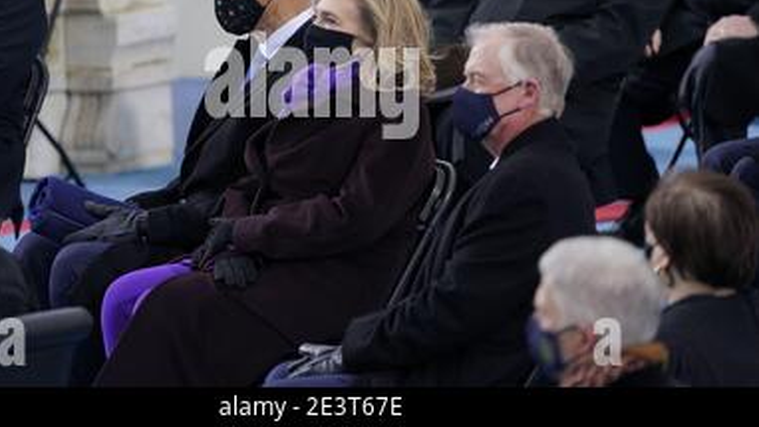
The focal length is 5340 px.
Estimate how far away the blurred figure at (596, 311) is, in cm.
1030.5
